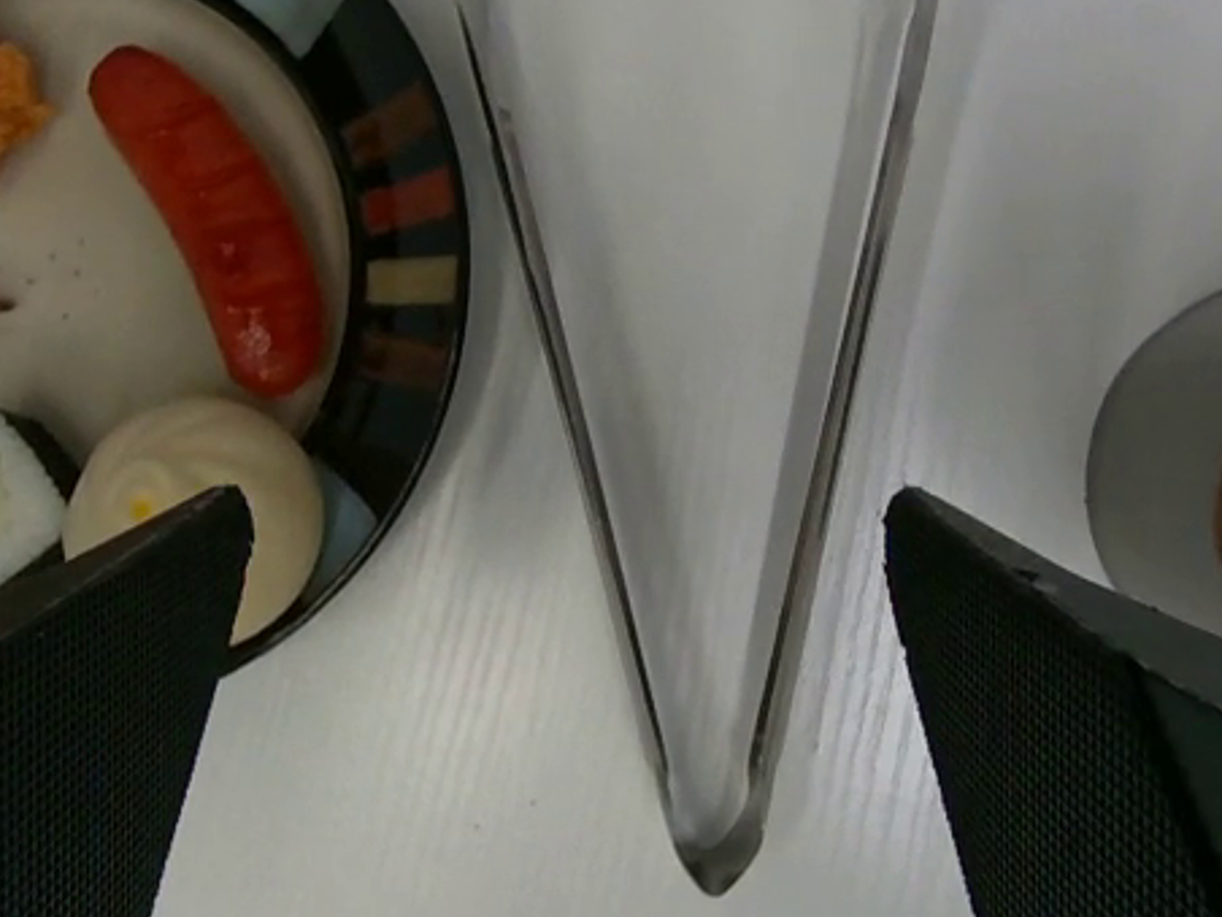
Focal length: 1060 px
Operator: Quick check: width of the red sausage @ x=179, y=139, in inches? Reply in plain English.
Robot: The physical width of the red sausage @ x=179, y=139 comes out to 1.0 in.
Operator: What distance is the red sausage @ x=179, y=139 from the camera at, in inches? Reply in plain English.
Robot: From the viewpoint of this photo, the red sausage @ x=179, y=139 is 9.9 in away.
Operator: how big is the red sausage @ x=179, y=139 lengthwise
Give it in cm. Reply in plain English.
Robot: In the real world, the longest dimension of the red sausage @ x=179, y=139 is about 9.2 cm.
